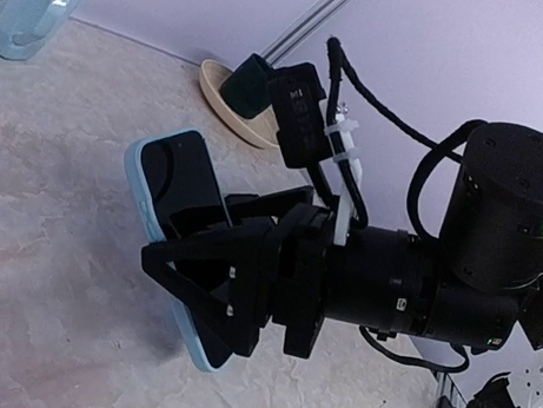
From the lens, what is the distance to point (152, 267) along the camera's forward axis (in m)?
0.219

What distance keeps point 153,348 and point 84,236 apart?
0.315 ft

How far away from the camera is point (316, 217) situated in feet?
0.726

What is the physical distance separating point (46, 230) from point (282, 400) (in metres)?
0.238

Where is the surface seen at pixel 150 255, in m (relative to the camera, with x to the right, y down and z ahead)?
(-0.066, 0.027, 0.218)

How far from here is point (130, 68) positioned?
50.7 cm

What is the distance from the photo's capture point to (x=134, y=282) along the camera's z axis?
0.298 meters

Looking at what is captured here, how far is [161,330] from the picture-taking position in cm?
28.7

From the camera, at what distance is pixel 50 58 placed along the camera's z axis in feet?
1.244

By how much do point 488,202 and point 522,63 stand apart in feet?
2.249

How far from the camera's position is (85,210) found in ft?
0.989

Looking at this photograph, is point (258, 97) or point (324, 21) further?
point (324, 21)

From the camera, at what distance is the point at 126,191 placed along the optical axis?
0.356 m

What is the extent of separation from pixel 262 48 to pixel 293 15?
10.0cm

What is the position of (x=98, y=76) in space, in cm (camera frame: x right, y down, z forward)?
(-19.8, -14.8, 43.4)

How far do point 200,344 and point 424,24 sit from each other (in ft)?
2.462

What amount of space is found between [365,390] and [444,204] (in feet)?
1.353

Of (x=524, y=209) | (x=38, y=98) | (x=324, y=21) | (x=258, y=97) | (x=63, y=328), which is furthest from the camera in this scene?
(x=324, y=21)

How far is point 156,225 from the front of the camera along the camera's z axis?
0.222 m

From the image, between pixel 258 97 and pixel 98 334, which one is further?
pixel 258 97

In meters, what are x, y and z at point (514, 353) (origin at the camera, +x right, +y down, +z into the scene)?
(0.472, 0.284, 0.677)

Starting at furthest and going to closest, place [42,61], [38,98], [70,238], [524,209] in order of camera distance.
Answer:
[42,61] > [38,98] > [70,238] > [524,209]

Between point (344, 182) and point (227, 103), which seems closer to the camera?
point (344, 182)
